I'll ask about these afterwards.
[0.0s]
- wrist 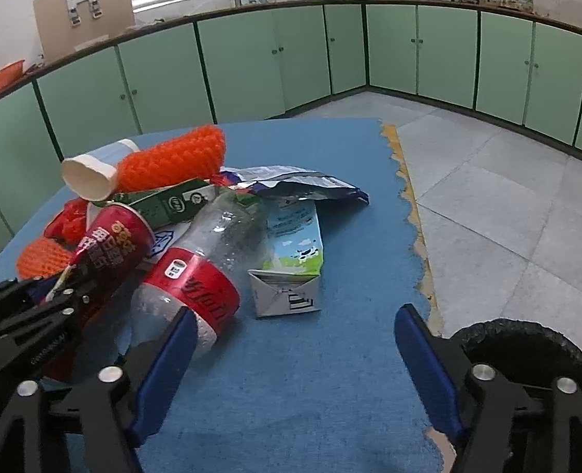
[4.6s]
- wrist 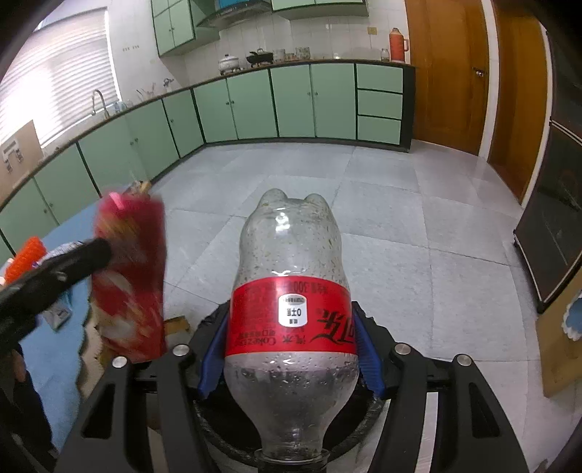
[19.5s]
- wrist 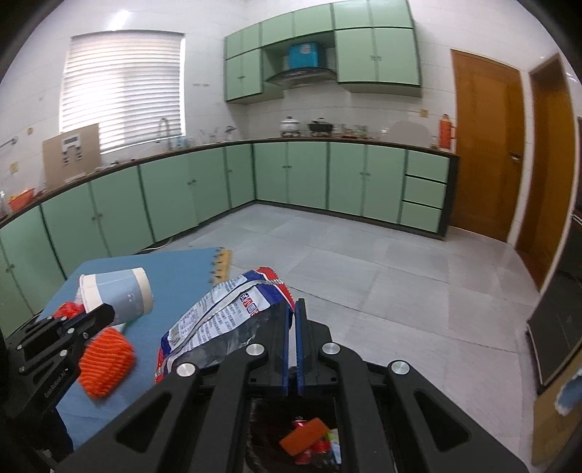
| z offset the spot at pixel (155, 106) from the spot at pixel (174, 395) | 64 inches |
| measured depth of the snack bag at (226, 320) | 5 inches |
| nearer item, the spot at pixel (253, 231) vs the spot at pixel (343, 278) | the spot at pixel (343, 278) |
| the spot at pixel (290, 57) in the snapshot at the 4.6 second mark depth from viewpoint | 58 inches |
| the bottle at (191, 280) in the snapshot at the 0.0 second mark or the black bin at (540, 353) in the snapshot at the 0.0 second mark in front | the bottle |
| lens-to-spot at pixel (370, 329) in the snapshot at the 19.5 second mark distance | 37 inches |
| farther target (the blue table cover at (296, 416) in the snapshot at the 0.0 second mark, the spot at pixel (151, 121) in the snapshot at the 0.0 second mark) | the spot at pixel (151, 121) in the snapshot at the 0.0 second mark |
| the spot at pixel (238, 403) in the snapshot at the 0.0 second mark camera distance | 7 inches |
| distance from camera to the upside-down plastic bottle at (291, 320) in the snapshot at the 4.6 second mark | 3 inches |
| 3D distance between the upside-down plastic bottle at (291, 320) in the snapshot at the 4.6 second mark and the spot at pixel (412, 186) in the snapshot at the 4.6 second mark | 57 inches |
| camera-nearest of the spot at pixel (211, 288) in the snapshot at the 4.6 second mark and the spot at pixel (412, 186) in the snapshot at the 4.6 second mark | the spot at pixel (211, 288) in the snapshot at the 4.6 second mark |
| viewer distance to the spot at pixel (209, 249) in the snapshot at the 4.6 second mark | 39 inches |
